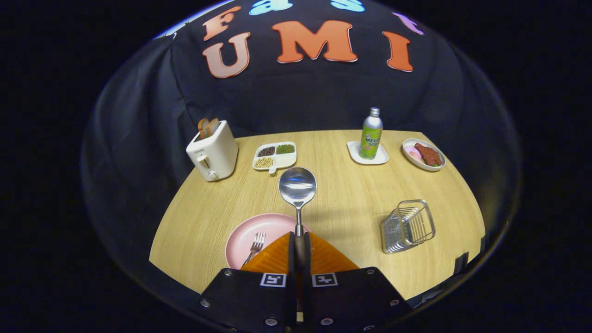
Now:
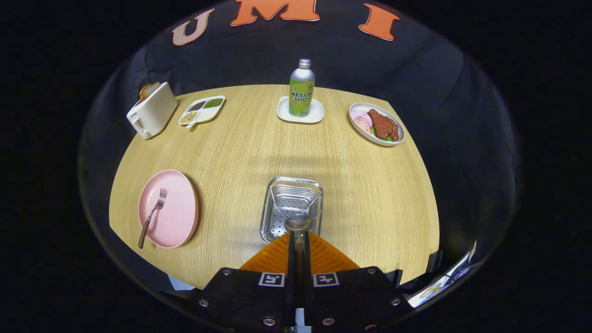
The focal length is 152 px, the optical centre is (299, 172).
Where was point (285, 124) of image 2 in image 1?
[362, 166]
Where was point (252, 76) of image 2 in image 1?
[306, 122]
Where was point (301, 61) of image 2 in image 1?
[372, 110]
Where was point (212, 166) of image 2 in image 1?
[315, 208]
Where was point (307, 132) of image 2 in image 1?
[382, 171]
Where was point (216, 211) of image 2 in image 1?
hidden
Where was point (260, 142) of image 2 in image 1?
[350, 183]
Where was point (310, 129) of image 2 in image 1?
[382, 168]
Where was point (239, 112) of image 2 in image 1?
[316, 158]
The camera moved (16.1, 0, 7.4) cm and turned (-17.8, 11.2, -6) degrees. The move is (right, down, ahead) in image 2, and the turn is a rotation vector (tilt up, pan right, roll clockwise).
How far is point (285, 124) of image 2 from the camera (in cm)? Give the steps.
Same point in image 1: (362, 166)
Lens distortion: too large to triangulate
Depth by eye ≈ 39.6 cm
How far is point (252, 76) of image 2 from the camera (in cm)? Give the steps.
Same point in image 1: (306, 122)
Lens distortion: too large to triangulate
Depth by eye ≈ 55.0 cm
